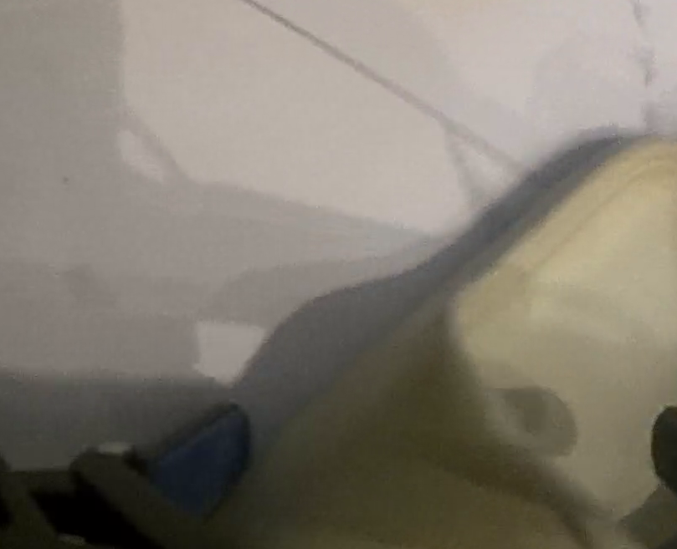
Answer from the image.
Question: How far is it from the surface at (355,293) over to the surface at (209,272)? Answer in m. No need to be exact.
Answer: 0.04

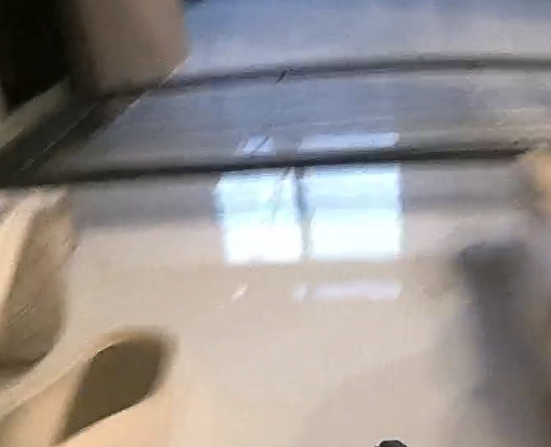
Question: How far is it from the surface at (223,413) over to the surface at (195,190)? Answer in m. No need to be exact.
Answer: 0.30

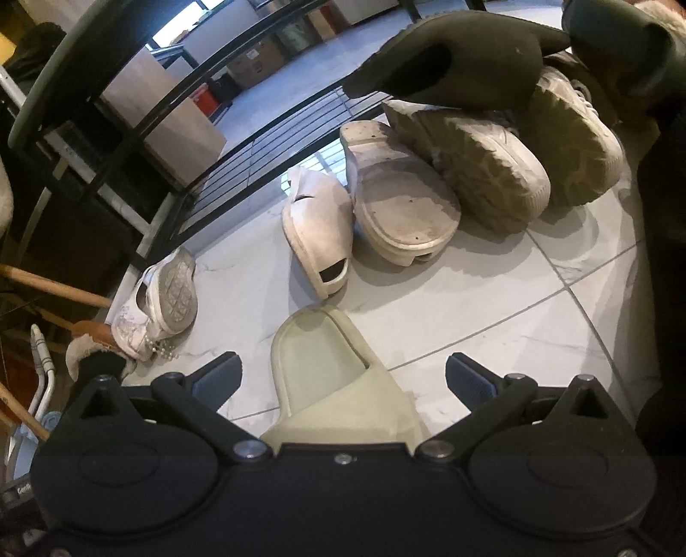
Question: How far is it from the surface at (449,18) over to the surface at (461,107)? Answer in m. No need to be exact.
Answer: 0.08

